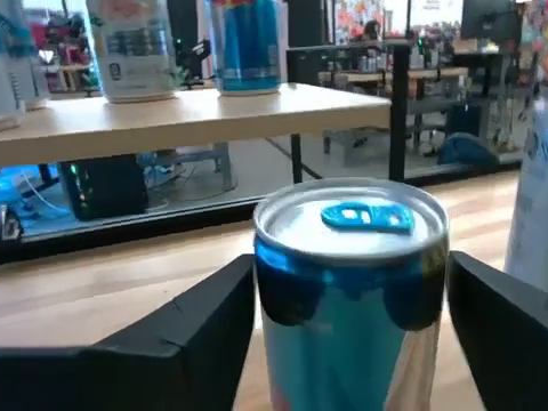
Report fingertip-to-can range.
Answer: Approx. 2.9 centimeters
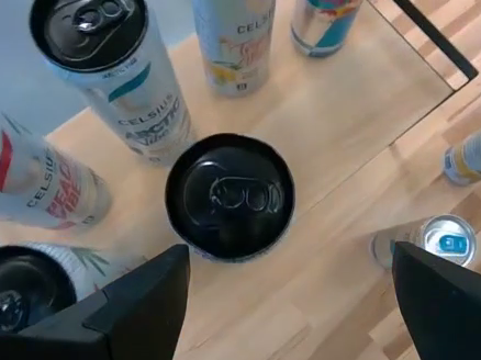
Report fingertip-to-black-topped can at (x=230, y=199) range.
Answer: Approx. 4.6 centimeters
